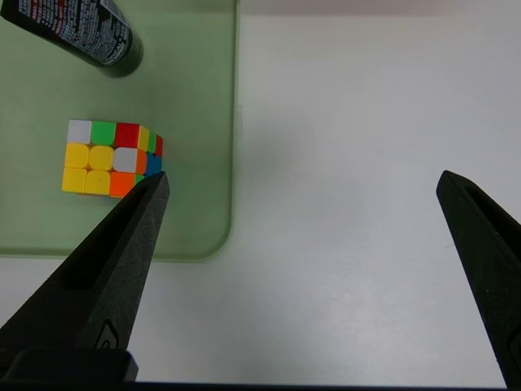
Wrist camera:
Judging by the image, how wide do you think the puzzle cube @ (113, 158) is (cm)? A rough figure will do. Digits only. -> 7
